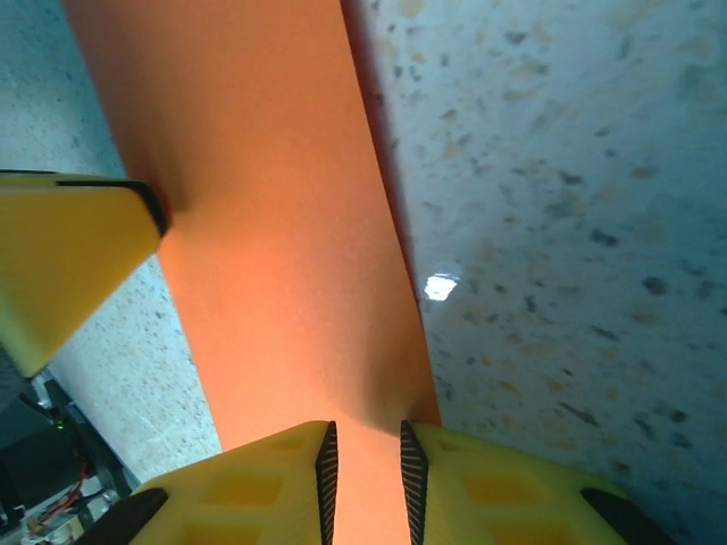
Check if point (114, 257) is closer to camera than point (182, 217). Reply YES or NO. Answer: YES
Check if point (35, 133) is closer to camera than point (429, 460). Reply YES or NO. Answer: NO
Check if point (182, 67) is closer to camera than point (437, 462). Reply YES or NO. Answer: NO
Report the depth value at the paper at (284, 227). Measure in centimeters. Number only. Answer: 9.6
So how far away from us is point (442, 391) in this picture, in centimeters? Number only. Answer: 8.2
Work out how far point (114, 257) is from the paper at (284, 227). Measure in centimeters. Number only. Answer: 3.8
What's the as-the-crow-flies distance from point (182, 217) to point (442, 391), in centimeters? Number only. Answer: 8.9
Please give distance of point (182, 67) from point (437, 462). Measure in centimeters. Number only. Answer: 9.9
